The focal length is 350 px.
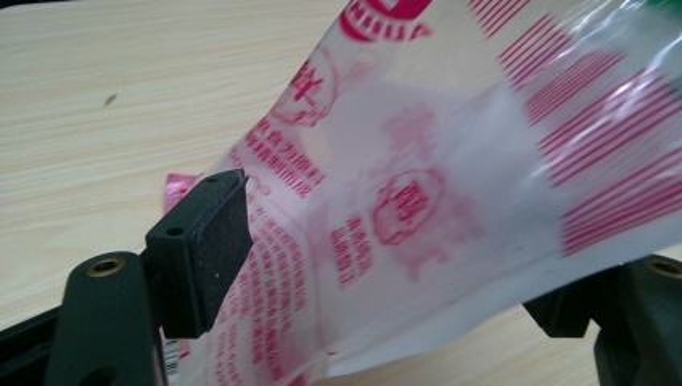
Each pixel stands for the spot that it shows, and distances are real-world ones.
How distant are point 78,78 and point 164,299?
1.011ft

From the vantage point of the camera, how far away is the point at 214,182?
0.10 metres

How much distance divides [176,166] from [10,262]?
97 mm

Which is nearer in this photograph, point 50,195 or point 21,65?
point 50,195

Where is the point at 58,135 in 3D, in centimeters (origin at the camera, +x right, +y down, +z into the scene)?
(-19.9, -4.0, 24.4)

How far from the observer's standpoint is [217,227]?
0.276ft

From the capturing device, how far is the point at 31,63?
0.988ft

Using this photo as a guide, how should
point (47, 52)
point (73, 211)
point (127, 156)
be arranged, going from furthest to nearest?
point (47, 52)
point (127, 156)
point (73, 211)

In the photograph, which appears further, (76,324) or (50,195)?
(50,195)

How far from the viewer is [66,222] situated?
0.20 meters

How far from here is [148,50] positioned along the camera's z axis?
327 millimetres

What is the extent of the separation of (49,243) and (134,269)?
165 millimetres

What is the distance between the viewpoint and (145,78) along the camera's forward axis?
0.972 ft

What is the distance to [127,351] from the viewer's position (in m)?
0.05

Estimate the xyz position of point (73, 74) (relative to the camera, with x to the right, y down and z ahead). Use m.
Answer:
(-0.227, -0.101, 0.294)

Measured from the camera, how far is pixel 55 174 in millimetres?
220

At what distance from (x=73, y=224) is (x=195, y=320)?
17.3cm

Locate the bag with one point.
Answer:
[417,185]
